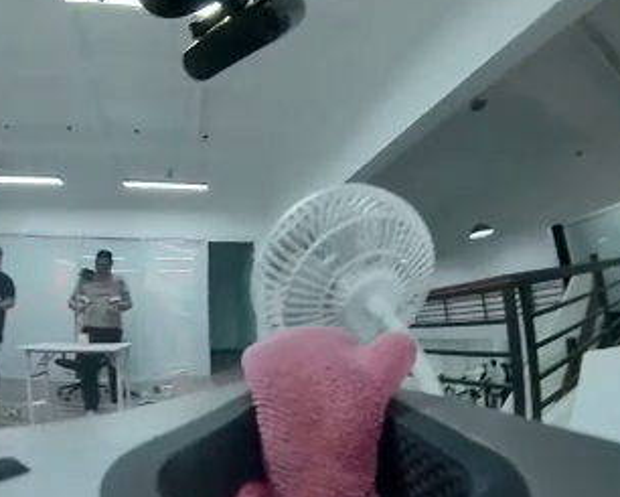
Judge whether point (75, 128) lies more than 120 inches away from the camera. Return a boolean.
true
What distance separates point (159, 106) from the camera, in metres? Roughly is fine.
I'd estimate 3.65 metres.
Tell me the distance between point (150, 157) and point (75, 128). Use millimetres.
~1306 millimetres
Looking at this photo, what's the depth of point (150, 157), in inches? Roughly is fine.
About 188 inches from the camera.
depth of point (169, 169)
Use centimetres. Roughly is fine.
It's roughly 521 centimetres from the lens.
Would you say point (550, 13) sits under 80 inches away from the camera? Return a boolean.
true
